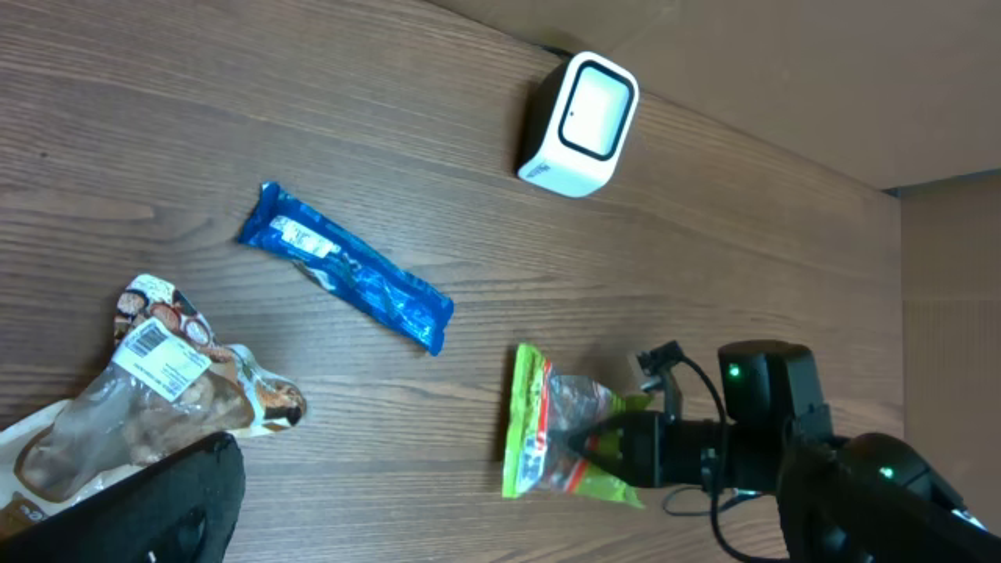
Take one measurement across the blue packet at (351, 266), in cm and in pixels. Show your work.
True span ≈ 18.5 cm
Edges: (255, 211), (447, 322)
Span in pixels = √((447 − 255)² + (322 − 211)²) = 222 px
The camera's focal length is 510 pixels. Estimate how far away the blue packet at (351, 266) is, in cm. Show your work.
Distance = focal length × true span ÷ span in pixels = 510 × 18.5 ÷ 222 = 42.5 cm
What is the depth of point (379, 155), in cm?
47.4
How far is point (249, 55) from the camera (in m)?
0.43
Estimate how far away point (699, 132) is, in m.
0.69
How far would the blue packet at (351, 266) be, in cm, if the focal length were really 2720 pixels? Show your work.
Distance = focal length × true span ÷ span in pixels = 2720 × 18.5 ÷ 222 = 226.7 cm
